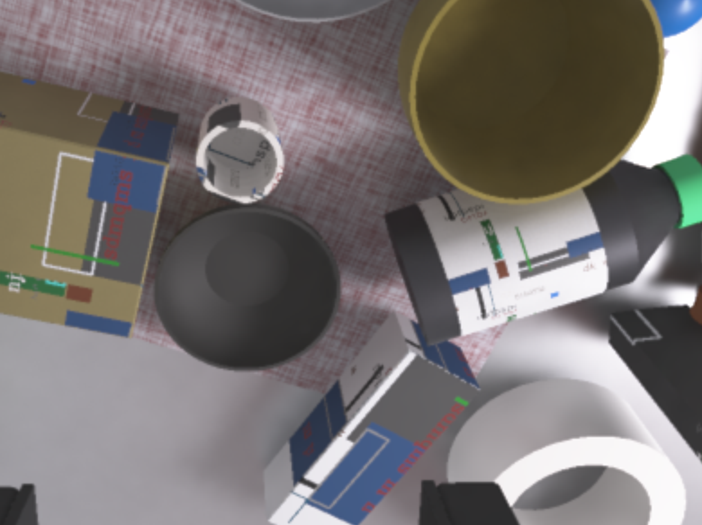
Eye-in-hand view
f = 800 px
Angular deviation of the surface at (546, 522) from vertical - 0 degrees
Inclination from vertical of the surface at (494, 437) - 0 degrees
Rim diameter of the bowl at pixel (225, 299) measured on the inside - 8.2 cm
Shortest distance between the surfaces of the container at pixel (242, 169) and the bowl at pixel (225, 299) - 0.7 cm
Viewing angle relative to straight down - 28 degrees
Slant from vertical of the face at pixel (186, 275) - 58 degrees
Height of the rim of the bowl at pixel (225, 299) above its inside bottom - 2.4 cm
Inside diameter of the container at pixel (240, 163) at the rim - 3.0 cm
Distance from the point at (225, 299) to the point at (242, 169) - 6.9 cm
